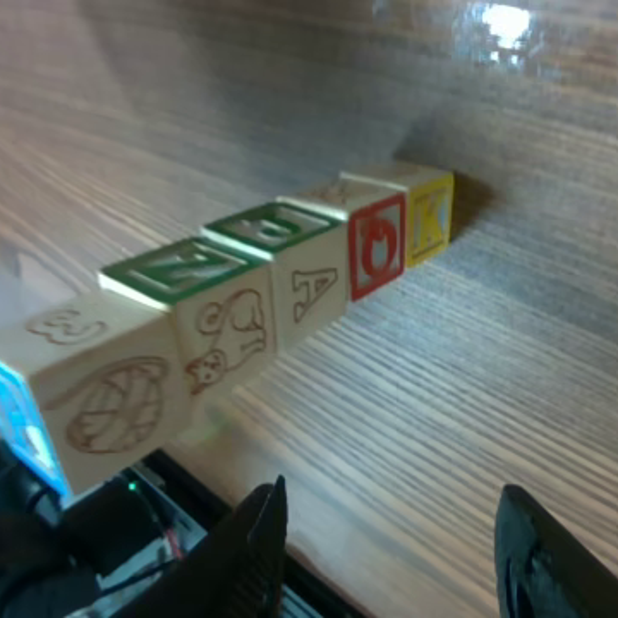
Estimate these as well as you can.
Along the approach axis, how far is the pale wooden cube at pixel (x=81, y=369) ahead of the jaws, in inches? 0.8 inches
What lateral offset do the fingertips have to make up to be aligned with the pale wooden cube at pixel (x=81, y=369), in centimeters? Left by 5.9 centimeters
